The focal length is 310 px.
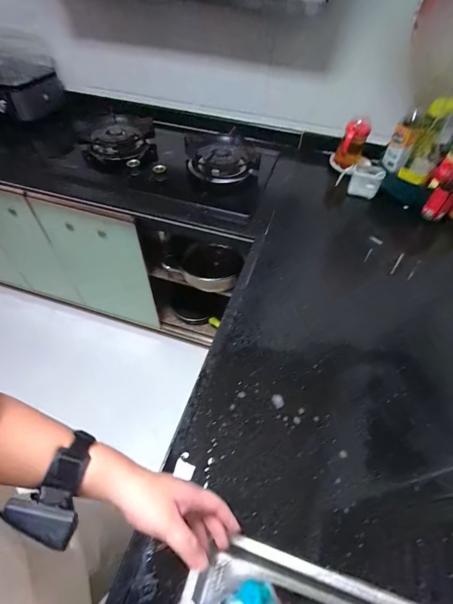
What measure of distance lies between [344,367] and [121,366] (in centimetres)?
131.5

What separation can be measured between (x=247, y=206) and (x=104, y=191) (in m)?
0.489

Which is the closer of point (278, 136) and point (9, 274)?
point (278, 136)

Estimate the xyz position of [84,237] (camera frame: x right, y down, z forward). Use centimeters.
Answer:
(-52.9, -24.1, 113.8)

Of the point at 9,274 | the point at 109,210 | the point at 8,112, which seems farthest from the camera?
the point at 9,274

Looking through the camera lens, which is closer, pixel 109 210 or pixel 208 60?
pixel 109 210

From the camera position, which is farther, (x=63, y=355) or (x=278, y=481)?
(x=63, y=355)

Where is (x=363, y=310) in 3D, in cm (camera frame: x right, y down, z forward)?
(59.3, 3.8, 132.3)

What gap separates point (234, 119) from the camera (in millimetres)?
1214

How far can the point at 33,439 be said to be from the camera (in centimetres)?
32.3

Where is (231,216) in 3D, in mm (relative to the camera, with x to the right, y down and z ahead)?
(16, -268, 957)

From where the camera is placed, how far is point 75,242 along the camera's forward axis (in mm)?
1169

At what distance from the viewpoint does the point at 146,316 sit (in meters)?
1.540

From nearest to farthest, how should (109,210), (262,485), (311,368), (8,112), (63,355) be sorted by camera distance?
(262,485)
(311,368)
(109,210)
(8,112)
(63,355)

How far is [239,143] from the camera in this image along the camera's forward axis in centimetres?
118.7

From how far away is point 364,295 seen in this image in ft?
4.285

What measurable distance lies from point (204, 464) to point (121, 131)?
3.712 ft

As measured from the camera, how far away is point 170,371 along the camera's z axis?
1575 mm

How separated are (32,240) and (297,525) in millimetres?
1325

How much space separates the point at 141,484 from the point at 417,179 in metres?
1.102

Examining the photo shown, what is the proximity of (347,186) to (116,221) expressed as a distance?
31.35 inches

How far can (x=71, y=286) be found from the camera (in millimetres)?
1464

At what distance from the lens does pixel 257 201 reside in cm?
113.1
